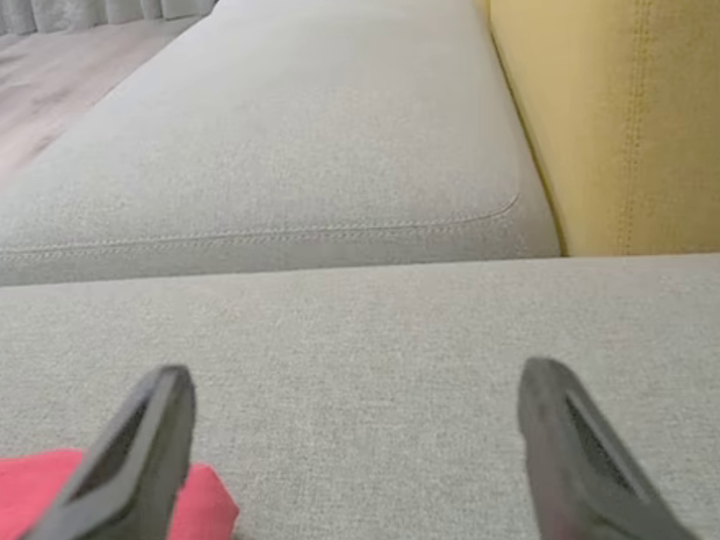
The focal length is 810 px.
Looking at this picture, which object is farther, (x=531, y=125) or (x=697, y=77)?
(x=531, y=125)

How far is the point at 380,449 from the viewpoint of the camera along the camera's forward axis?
334mm

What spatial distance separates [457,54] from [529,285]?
0.682 metres

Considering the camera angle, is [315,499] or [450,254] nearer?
[315,499]

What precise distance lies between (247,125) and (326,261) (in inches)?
8.68

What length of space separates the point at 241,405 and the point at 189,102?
2.039 feet

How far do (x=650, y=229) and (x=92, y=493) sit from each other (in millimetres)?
583

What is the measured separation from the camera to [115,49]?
331.3 cm

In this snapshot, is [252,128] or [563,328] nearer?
[563,328]

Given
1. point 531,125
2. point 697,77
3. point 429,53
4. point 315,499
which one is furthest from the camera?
point 429,53

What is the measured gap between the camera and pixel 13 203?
0.751 meters

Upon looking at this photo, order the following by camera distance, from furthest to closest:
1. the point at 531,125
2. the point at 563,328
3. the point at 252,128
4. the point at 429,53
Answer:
the point at 429,53 → the point at 531,125 → the point at 252,128 → the point at 563,328

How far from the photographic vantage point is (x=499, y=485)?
31.0cm

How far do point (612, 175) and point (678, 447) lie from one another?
0.333 m

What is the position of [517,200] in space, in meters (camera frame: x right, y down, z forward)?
(0.137, -0.060, 0.708)

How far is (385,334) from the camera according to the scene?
42.0cm

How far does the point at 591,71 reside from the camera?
2.026ft

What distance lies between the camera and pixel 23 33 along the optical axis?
390.7 centimetres

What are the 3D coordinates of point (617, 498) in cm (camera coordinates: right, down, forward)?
(2.7, 2.4, 8.2)

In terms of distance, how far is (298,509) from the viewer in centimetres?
30.7

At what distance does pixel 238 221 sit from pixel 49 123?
191.0cm

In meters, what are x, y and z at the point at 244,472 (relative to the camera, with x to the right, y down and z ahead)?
(-0.048, 0.084, 0.328)

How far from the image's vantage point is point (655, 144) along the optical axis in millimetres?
582
